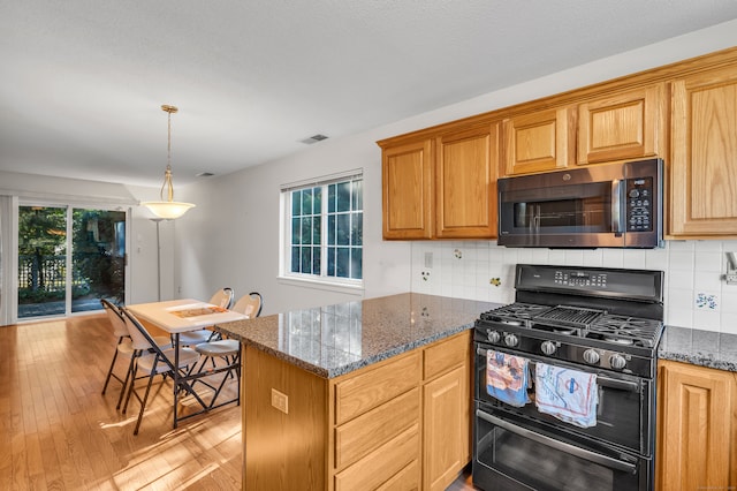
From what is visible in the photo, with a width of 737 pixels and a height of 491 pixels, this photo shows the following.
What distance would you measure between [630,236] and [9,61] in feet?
11.8

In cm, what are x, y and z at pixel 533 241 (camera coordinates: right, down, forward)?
(94, -2, 205)

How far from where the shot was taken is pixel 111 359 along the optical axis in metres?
4.09

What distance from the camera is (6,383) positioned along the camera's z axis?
11.0ft

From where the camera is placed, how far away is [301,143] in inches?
155

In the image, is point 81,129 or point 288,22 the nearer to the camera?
point 288,22

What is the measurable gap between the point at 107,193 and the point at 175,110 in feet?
14.9

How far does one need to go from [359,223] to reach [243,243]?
2344mm

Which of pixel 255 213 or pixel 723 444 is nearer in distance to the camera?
pixel 723 444

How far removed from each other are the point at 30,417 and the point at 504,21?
13.5ft

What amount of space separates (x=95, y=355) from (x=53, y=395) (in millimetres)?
1218

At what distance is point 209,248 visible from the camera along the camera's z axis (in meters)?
6.06

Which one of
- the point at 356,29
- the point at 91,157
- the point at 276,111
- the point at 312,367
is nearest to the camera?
the point at 312,367

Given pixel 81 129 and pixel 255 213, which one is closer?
pixel 81 129

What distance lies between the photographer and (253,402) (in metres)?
1.65

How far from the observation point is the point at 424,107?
2.90 m

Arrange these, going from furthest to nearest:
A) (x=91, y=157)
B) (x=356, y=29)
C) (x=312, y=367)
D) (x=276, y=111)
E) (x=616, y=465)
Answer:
(x=91, y=157) → (x=276, y=111) → (x=356, y=29) → (x=616, y=465) → (x=312, y=367)

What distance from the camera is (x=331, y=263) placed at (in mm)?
4082

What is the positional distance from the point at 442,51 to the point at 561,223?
1.17 metres

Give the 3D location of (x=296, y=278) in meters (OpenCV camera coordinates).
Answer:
(-0.88, 0.40, 4.41)

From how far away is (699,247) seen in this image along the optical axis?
1833 millimetres

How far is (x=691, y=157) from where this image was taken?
5.33 feet

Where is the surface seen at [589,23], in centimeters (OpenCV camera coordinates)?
(109, -110, 178)
